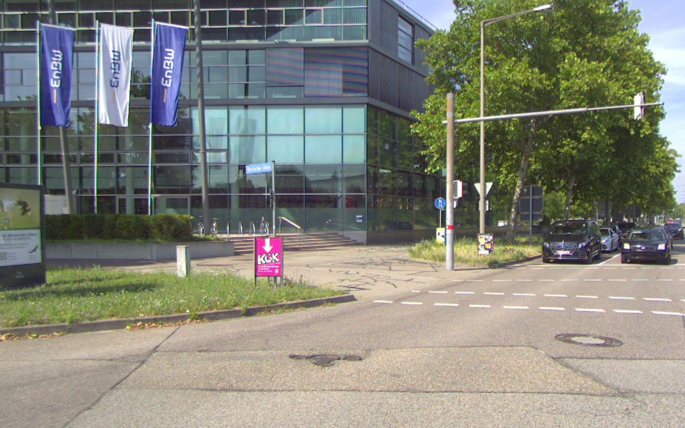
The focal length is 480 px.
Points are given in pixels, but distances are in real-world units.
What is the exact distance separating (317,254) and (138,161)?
2343cm

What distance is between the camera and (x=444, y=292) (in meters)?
11.7

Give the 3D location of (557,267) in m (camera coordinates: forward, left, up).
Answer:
(17.59, -7.64, -1.86)

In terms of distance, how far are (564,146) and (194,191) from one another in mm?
26856

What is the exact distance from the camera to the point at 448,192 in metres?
17.9

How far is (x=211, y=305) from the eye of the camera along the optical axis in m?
9.04

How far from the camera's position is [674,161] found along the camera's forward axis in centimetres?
4865

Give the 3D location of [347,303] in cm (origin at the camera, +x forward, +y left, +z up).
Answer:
(1011, -8, -181)

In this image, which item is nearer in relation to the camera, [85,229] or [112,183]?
[85,229]

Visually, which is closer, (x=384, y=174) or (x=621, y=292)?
(x=621, y=292)

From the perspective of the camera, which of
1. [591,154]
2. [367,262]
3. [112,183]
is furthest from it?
[591,154]

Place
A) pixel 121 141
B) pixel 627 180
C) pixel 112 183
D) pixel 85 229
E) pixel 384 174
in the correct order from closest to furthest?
pixel 85 229
pixel 112 183
pixel 121 141
pixel 384 174
pixel 627 180

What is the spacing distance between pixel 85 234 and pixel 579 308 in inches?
747

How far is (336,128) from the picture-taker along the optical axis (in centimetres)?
3290

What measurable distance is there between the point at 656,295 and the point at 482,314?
5067 mm

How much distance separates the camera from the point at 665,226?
168 feet

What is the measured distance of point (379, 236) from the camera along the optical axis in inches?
1360

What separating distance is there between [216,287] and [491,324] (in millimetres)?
5483

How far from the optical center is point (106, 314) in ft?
26.0

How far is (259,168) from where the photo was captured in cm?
1134

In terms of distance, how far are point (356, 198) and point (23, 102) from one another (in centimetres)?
2360

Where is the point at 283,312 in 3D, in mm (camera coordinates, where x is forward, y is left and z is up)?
(9190, 1146, -1830)
